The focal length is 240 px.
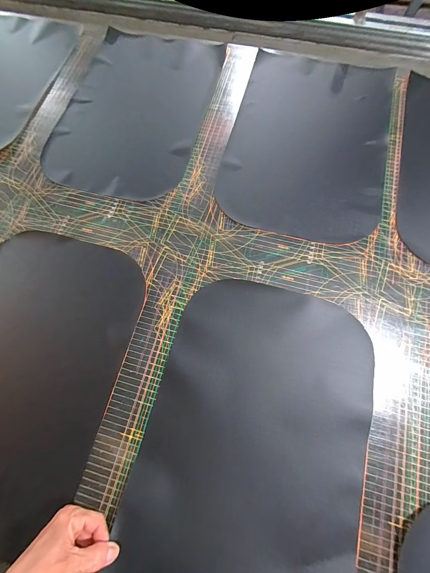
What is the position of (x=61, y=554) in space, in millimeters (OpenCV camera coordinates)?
(-182, 319, 279)

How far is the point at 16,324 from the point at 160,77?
650 mm

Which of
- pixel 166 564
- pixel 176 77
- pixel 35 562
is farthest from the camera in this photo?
pixel 176 77

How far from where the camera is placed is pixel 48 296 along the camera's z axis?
1.420 ft

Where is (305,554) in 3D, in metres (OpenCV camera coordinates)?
(0.121, 0.359, 0.314)

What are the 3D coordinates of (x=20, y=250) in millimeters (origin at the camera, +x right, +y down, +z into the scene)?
(-372, -68, 453)

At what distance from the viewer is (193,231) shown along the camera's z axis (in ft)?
1.51

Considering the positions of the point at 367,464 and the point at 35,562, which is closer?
the point at 35,562

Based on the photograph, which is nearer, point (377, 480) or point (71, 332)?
point (377, 480)

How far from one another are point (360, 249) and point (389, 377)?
22.1 centimetres

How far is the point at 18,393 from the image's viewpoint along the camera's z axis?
40.9cm

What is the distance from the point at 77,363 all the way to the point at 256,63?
756mm

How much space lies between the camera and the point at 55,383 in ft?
1.36

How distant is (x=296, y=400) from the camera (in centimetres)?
37.0

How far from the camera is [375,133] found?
1.659 feet

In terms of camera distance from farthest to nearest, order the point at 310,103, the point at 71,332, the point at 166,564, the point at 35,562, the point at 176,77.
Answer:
1. the point at 176,77
2. the point at 310,103
3. the point at 71,332
4. the point at 166,564
5. the point at 35,562

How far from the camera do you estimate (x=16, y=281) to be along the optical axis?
441 millimetres

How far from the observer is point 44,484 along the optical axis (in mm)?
363

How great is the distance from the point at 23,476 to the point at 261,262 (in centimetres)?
51.4

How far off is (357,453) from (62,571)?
400mm

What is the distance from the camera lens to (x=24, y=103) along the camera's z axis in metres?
0.62

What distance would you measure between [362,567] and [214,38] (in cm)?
106.2

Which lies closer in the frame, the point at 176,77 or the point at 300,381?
the point at 300,381
